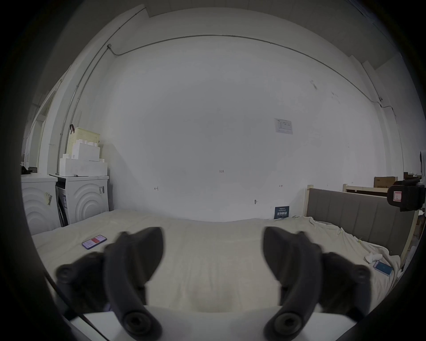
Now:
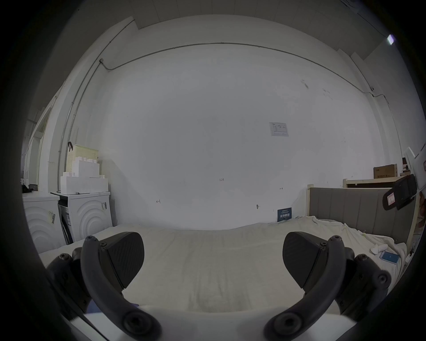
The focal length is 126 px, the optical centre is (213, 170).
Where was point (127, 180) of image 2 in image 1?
[127, 165]
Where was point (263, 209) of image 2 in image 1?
[261, 205]
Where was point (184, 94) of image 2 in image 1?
[191, 83]
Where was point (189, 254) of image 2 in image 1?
[183, 243]
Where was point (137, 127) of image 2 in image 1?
[141, 113]
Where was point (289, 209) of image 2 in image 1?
[287, 207]
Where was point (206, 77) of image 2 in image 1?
[214, 68]
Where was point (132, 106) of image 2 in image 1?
[137, 91]
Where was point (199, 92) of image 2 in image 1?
[206, 82]
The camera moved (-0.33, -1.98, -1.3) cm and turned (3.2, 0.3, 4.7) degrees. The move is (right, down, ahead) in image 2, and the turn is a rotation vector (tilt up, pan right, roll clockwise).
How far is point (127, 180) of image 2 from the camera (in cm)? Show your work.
Same point in image 1: (127, 165)
Lens distortion: too large to triangulate
Depth by eye: about 120.2 cm
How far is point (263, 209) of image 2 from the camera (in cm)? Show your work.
Same point in image 1: (261, 205)
Lens distortion: too large to triangulate
Depth by eye: about 115.6 cm
